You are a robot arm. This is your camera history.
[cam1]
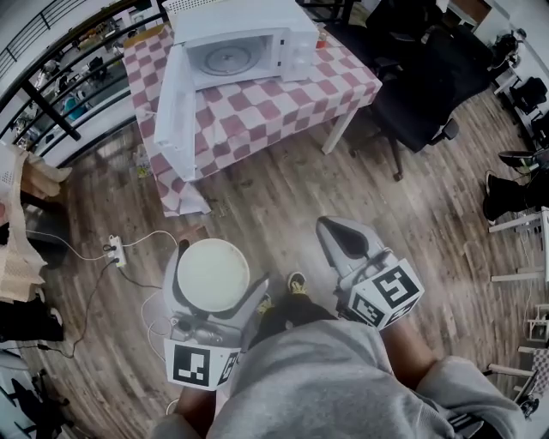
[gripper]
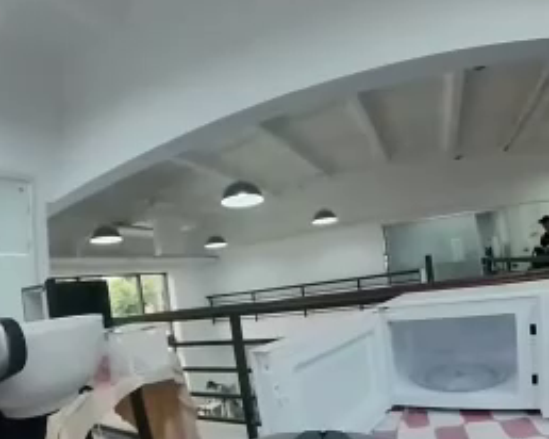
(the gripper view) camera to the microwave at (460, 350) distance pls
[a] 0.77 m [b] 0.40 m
a
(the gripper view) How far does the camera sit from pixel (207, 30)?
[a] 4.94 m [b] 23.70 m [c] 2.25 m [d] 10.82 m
c
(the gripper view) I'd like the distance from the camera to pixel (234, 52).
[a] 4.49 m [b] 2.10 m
b
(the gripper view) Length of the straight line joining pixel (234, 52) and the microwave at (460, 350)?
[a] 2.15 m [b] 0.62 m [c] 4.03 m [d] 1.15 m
a
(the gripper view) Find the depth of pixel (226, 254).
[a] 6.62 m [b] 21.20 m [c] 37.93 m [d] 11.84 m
a
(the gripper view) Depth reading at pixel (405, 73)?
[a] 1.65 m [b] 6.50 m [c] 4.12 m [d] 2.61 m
a
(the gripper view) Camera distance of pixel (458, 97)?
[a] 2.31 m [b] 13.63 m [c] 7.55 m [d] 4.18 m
d
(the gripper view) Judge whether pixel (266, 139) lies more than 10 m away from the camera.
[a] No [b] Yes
a
